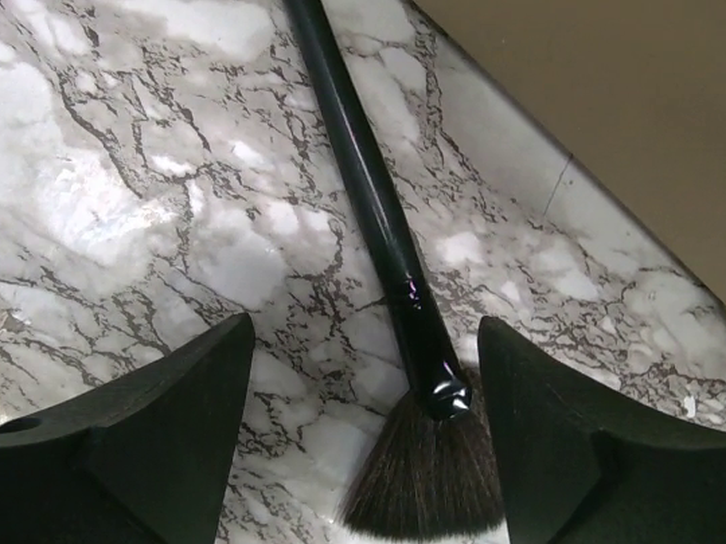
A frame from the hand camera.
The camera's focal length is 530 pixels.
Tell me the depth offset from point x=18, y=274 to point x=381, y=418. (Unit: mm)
Taking point x=18, y=274 as the reference, point x=381, y=418 is farther away by 23 millimetres.
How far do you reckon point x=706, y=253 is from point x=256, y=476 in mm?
The real-world distance between point x=706, y=253 and point x=256, y=476 is approximately 160 millimetres.
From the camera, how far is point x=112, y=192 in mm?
From where the picture was taken, point x=112, y=192 is about 148 millimetres away.
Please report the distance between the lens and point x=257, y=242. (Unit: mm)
Point x=257, y=242 lies at roughly 158 millimetres from the camera.
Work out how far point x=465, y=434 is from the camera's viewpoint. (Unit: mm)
From the lens, point x=465, y=434 is about 161 millimetres away.
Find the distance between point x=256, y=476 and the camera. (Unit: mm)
The depth at point x=256, y=476 is 157 millimetres.
